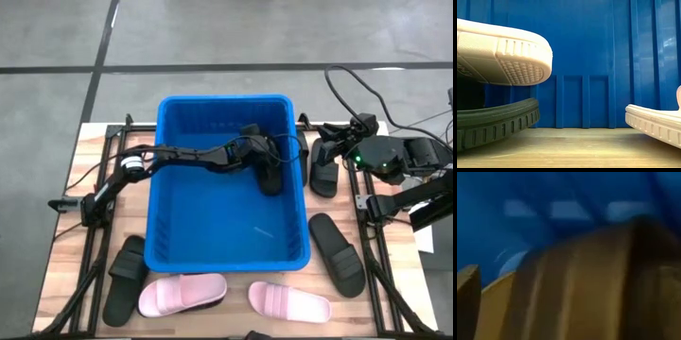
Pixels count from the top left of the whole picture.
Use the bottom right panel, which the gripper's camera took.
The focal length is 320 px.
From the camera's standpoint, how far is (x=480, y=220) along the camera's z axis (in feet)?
0.55

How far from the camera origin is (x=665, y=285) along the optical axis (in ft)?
0.33

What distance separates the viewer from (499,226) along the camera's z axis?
173 mm

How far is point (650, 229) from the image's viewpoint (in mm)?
129

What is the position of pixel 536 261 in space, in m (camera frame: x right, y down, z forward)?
(-0.016, 0.002, 0.153)

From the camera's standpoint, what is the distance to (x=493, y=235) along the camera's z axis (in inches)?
6.96

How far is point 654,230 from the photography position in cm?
13.0

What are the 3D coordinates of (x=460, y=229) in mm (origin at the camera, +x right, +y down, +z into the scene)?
(-59, -14, 167)

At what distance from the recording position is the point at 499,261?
0.627 ft

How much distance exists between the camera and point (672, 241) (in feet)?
0.45

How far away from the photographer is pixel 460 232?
0.17 metres

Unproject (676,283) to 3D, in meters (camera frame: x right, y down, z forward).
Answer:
(0.030, 0.007, 0.094)
